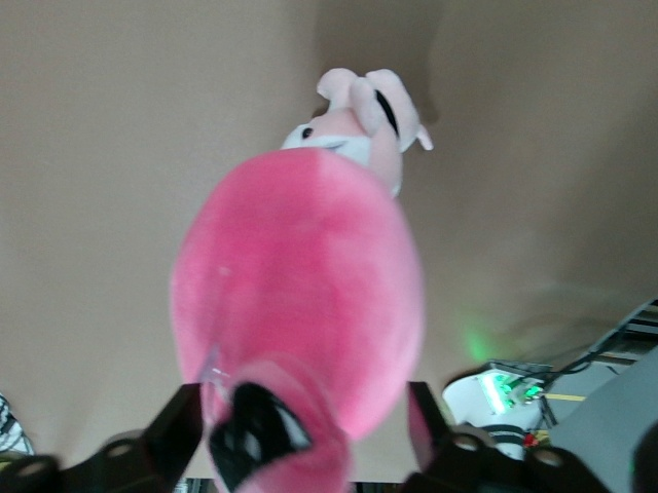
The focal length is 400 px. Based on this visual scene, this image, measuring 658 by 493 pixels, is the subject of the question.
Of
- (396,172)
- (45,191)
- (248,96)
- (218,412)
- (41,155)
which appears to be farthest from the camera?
(45,191)

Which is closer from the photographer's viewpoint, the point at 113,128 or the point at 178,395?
the point at 178,395

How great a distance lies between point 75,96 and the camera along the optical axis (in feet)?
1.423

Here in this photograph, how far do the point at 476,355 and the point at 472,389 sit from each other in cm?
9.3

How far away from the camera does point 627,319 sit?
2.520 ft

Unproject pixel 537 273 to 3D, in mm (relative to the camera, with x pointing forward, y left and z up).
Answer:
(662, -344, -43)

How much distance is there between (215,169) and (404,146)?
24.0 centimetres

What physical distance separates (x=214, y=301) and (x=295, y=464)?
70mm

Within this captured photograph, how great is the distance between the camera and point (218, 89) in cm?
43.7

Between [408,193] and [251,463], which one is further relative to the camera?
[408,193]

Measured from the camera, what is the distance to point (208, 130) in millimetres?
468

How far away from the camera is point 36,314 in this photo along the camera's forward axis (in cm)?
67.2

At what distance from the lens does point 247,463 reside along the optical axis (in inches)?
4.87

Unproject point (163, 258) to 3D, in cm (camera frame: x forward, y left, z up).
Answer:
(59.9, 25.3, -1.5)

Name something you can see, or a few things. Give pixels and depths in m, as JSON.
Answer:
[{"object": "smaller pale pink-and-white puppy plush", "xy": [365, 117], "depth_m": 0.337}, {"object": "toy", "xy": [298, 298], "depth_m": 0.153}]

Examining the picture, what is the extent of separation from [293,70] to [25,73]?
282 millimetres

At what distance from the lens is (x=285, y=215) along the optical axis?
0.168 m

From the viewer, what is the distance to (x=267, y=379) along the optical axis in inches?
5.04
